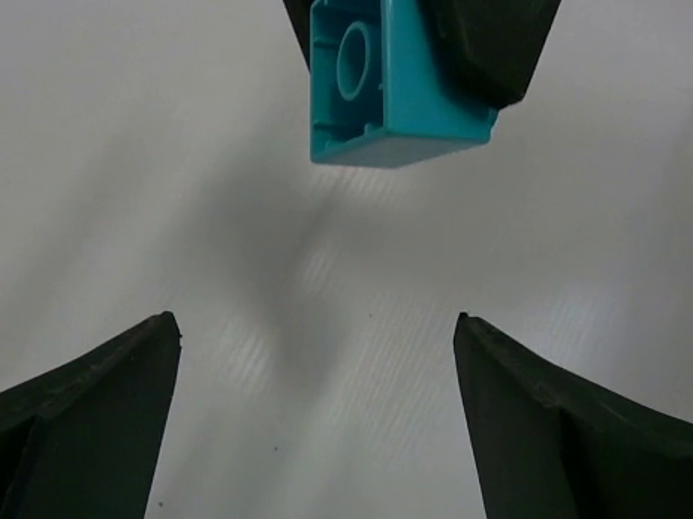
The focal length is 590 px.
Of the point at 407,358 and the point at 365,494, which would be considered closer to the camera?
the point at 365,494

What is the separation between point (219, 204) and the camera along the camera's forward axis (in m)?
0.376

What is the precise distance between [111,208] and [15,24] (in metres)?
0.149

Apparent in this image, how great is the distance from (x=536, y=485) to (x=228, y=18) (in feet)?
1.304

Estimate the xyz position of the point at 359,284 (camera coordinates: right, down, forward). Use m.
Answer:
(0.008, 0.016, 0.375)

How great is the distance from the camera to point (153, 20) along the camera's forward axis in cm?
40.4

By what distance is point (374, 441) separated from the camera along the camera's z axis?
35.0 centimetres

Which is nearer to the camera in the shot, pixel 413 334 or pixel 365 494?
pixel 365 494

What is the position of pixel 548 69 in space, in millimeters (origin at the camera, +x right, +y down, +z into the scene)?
(151, -143, 439)

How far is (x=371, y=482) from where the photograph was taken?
344mm

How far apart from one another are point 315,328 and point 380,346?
4.2 cm

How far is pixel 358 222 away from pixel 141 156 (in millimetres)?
147

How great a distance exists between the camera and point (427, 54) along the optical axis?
8.8 centimetres

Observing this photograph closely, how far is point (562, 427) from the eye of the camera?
0.081 metres

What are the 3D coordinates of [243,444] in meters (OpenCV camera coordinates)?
(-0.060, 0.108, 0.339)

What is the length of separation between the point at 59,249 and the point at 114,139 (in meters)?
0.079

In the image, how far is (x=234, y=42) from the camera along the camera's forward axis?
0.408 metres

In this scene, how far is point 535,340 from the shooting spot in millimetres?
381

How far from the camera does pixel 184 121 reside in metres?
0.387

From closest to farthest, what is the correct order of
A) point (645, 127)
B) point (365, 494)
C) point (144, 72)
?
point (365, 494)
point (144, 72)
point (645, 127)

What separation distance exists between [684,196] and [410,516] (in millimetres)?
299

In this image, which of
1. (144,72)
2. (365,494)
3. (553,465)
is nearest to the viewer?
(553,465)

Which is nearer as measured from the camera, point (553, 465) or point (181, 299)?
point (553, 465)
